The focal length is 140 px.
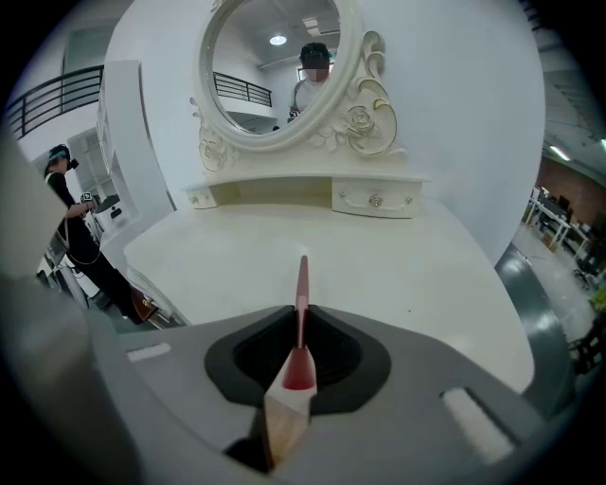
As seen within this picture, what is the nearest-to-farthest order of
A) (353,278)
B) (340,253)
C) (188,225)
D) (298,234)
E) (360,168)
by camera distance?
(353,278), (340,253), (298,234), (360,168), (188,225)

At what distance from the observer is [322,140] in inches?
12.13

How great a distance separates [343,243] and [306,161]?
0.835 ft

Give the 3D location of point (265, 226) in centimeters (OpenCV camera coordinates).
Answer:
(-7.8, -2.7, 29.2)

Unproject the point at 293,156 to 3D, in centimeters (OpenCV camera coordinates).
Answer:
(-2.6, -22.5, 35.4)

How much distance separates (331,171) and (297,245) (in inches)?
6.04

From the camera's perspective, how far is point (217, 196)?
0.421m

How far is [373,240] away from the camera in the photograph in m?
0.219

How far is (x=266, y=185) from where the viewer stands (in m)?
0.408

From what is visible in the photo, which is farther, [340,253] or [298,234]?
[298,234]

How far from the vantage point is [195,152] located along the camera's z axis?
48.8 cm

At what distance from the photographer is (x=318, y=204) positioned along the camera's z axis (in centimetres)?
34.9

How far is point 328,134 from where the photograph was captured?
29.6cm

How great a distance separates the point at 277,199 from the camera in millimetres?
407

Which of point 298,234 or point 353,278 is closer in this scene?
point 353,278

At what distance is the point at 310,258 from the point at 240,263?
10.8 cm

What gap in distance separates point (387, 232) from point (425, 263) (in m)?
0.084
